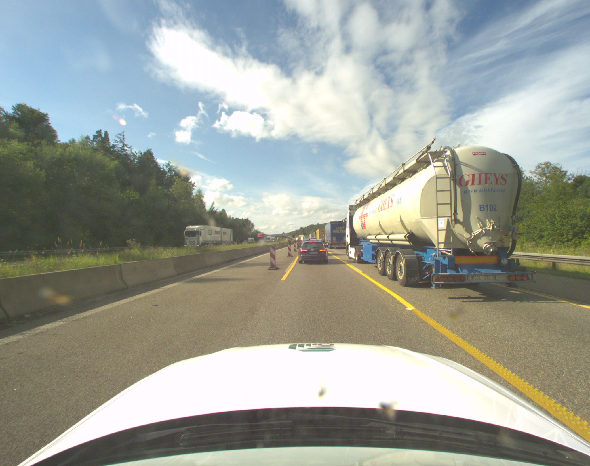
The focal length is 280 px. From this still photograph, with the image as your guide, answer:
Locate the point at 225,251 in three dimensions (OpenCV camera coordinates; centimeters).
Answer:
(-492, 136, 2058)

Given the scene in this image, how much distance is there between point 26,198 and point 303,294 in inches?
1305

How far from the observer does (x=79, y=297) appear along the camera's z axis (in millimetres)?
7474

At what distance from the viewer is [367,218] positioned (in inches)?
529

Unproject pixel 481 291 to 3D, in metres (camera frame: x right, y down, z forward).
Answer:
(4.68, 1.45, 6.73)

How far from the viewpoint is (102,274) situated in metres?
8.58

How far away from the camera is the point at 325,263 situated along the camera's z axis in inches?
680

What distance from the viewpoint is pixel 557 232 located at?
18.4 metres

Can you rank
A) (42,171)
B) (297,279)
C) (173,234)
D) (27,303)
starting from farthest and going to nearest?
(173,234)
(42,171)
(297,279)
(27,303)

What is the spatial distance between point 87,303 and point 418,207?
28.8 feet

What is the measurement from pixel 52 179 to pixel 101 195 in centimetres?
470

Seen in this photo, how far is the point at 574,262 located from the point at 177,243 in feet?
199

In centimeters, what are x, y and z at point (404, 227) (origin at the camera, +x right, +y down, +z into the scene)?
(343, -17, 850)

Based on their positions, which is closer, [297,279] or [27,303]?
[27,303]

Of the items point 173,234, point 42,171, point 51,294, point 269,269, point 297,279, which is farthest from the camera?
point 173,234

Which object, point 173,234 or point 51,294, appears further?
point 173,234

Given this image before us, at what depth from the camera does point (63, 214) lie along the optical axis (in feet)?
106

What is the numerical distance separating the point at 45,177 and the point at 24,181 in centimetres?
405

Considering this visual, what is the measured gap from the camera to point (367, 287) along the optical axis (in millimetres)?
8613

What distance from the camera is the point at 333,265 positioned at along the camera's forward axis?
15827mm

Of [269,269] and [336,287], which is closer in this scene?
[336,287]

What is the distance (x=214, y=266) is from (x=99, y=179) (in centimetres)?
2855

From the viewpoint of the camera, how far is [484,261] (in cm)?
650
